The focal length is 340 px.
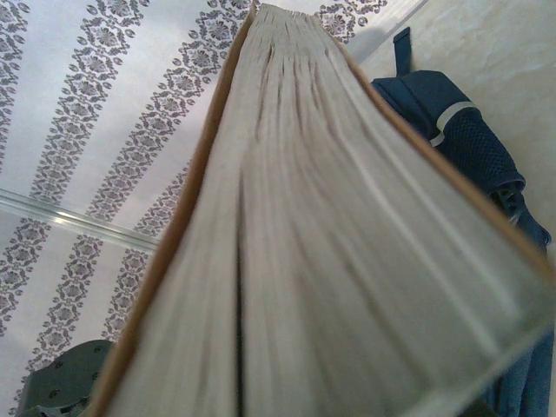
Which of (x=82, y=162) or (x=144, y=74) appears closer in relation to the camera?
(x=144, y=74)

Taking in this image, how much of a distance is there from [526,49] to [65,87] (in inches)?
27.04

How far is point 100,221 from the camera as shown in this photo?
0.968 m

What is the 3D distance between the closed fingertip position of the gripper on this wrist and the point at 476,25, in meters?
0.445

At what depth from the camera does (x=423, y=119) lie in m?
0.322

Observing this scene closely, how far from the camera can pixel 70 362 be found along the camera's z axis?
0.820 ft

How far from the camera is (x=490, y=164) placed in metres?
0.264

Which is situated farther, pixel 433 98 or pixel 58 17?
pixel 58 17

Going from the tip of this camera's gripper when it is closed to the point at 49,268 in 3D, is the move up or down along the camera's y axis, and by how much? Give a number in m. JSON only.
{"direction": "down", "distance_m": 0.109}

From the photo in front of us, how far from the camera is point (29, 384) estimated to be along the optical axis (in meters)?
0.237

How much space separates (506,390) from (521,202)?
0.140 meters

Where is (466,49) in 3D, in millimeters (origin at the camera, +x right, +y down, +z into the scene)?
(214, -186, 385)

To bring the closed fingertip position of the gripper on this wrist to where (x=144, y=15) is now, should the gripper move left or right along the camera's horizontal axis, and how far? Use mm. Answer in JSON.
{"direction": "left", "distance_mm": 200}

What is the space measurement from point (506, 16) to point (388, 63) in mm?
155

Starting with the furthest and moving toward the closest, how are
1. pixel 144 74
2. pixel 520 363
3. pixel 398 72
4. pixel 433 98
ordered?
pixel 144 74 > pixel 398 72 > pixel 433 98 > pixel 520 363

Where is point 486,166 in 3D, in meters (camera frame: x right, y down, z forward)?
(0.163, -0.036, 0.266)

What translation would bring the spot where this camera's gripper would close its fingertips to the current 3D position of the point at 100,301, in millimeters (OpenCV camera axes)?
(-475, 204, 812)

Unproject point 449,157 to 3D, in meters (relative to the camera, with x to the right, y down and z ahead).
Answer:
(0.149, -0.047, 0.295)

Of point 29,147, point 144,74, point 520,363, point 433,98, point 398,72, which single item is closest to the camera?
point 520,363

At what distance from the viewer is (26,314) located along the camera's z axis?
2.604ft

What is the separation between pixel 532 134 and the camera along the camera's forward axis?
29.4 centimetres

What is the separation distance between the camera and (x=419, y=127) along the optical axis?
32.6cm

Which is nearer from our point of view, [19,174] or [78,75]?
[78,75]

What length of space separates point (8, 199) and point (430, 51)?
98.7 centimetres

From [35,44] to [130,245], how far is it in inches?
23.66

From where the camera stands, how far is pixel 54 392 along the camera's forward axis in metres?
0.231

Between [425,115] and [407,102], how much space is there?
0.033 m
